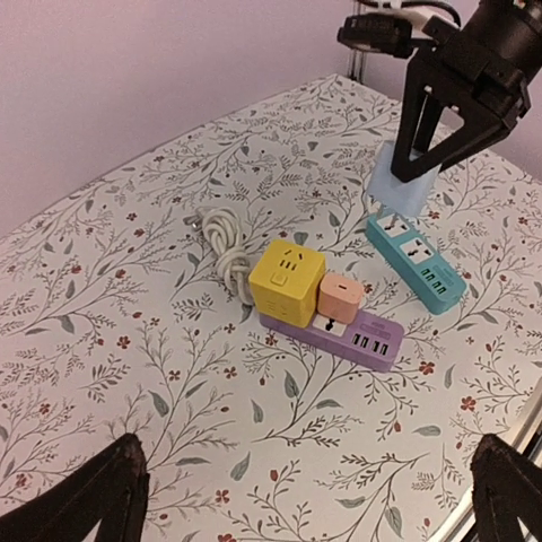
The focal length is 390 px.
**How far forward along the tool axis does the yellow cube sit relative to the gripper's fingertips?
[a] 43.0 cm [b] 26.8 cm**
[b] 26.8 cm

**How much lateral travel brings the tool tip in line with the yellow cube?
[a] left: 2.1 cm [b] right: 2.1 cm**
[a] left: 2.1 cm

